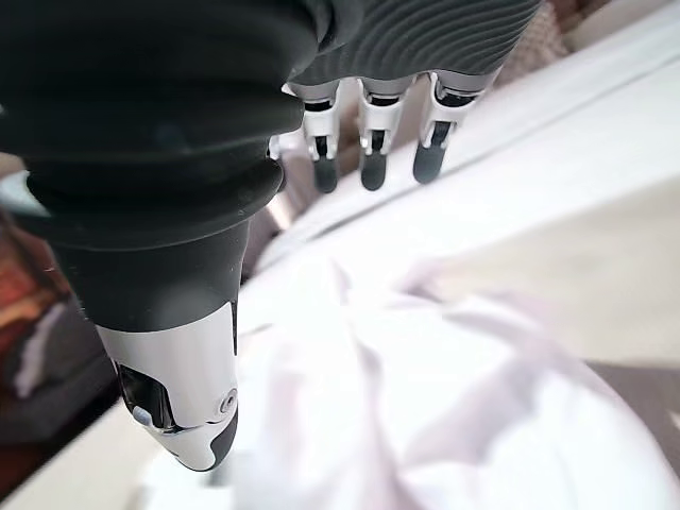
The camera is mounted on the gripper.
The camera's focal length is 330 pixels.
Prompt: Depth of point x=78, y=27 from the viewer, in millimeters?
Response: 38 mm

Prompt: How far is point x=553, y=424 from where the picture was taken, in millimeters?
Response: 150 mm

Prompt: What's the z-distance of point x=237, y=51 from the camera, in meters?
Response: 0.048 m

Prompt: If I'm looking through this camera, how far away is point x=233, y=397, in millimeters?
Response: 97 mm

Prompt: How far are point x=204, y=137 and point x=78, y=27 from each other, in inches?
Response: 0.7 in

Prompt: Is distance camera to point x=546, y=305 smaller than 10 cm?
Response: No

